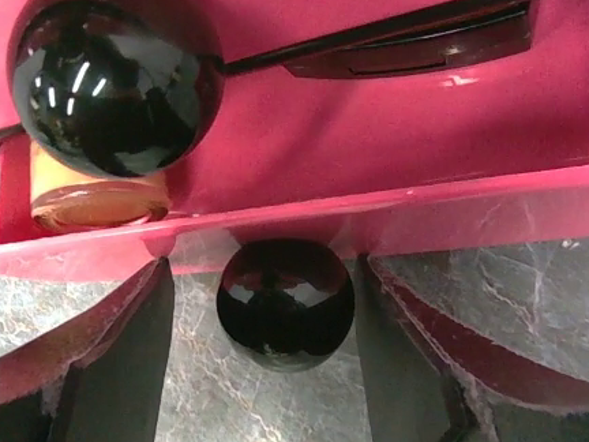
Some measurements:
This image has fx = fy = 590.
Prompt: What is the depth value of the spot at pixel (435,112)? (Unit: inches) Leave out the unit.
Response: 5.6

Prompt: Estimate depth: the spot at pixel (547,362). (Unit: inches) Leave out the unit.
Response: 5.5

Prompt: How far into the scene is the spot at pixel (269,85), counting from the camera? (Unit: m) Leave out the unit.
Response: 0.154

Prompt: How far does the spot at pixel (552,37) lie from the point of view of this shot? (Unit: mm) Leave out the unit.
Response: 133

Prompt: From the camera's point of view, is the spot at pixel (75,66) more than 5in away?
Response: no

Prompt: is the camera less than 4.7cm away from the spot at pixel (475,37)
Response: no

